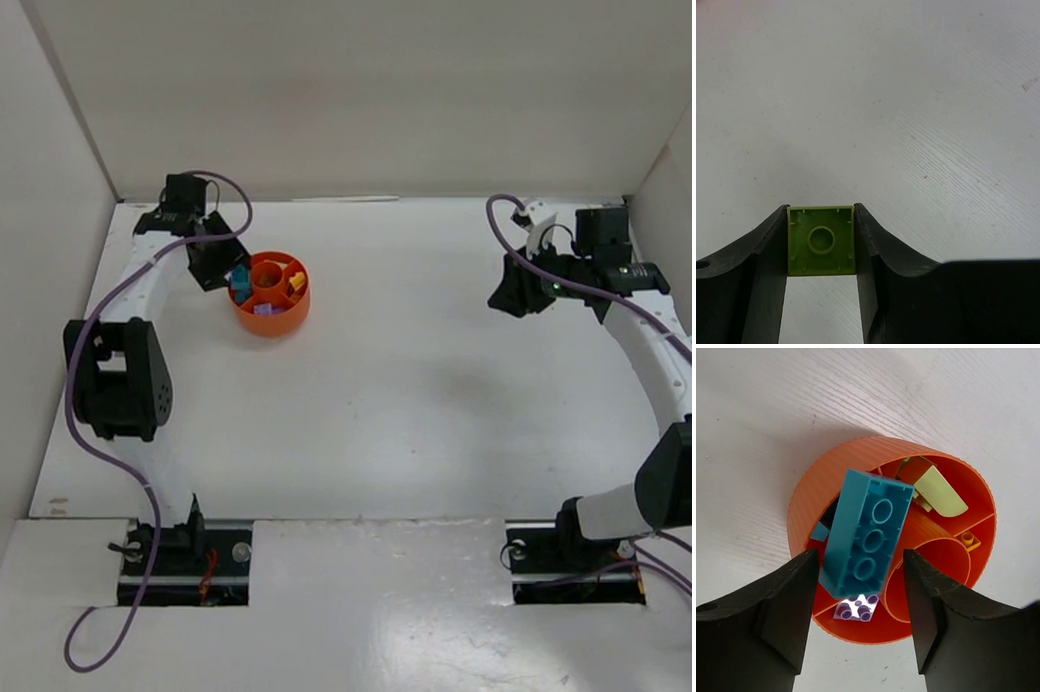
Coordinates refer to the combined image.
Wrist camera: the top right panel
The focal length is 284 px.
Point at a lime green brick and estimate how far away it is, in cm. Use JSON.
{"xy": [822, 240], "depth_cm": 13.1}
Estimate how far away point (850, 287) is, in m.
0.330
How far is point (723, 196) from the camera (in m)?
0.362
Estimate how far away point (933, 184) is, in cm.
31.5
